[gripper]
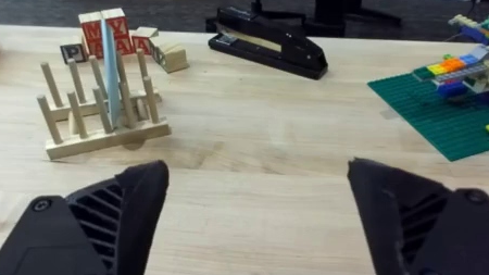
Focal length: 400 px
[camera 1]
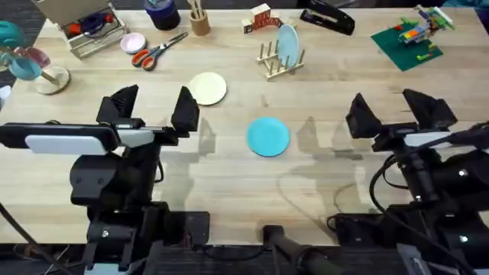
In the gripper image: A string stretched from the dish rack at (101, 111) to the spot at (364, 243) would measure 28.5cm.
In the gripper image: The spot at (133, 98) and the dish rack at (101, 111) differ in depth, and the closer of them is the dish rack at (101, 111).
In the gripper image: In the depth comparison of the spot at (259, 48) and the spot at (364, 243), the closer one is the spot at (364, 243).
